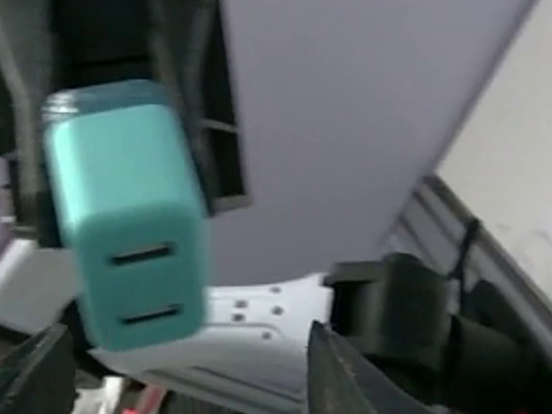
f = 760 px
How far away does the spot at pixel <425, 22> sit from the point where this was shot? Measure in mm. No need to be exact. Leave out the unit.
752
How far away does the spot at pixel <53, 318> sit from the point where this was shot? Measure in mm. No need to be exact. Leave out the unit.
537
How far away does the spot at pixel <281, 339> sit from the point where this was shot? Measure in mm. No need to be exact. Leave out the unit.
504
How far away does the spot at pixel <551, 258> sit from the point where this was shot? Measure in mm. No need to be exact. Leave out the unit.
578
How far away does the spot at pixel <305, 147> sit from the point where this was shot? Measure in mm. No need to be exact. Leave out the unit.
786
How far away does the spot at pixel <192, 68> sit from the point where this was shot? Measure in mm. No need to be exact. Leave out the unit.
213
